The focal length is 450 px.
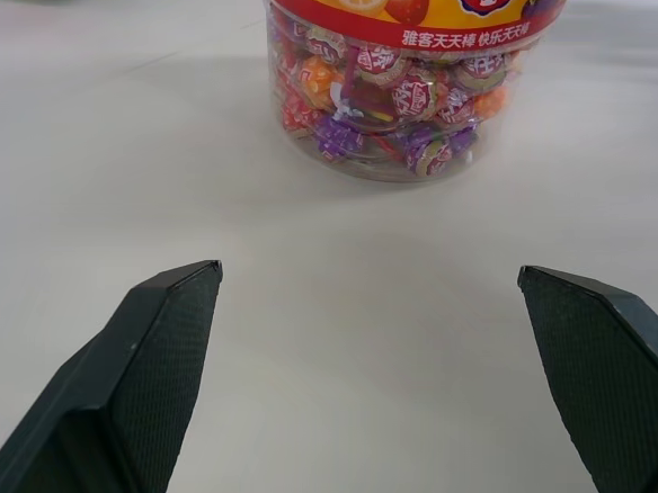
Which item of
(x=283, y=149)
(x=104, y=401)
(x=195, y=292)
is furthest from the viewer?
(x=283, y=149)

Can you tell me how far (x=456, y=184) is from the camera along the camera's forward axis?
230mm

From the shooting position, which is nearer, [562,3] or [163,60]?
[562,3]

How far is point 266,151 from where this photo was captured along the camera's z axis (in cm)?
24.0

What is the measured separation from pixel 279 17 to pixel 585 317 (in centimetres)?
16.4

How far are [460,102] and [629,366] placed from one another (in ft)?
0.48

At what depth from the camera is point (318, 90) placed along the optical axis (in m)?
0.20

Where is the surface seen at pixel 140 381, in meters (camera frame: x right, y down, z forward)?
(-0.027, 0.019, 0.063)

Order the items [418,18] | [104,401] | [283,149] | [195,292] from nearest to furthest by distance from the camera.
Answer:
[104,401] < [195,292] < [418,18] < [283,149]

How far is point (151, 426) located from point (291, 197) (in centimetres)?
16.6

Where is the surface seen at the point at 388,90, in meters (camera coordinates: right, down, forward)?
(0.025, -0.065, 0.185)

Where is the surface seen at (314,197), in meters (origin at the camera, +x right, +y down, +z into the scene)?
(-0.007, -0.025, 0.225)

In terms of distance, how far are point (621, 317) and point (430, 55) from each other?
12.8 cm

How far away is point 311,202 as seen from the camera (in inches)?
8.78

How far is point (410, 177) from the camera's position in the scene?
8.69 inches

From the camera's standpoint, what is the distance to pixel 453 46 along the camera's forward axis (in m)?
0.16

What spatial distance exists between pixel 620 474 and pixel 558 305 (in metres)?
0.03

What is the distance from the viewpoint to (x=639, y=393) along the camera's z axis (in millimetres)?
61

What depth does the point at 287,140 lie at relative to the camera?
244mm

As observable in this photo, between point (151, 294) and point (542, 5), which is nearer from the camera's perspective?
point (151, 294)

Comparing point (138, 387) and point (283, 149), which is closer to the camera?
point (138, 387)

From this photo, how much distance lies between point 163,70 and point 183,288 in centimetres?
23.8

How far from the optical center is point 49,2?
315 millimetres
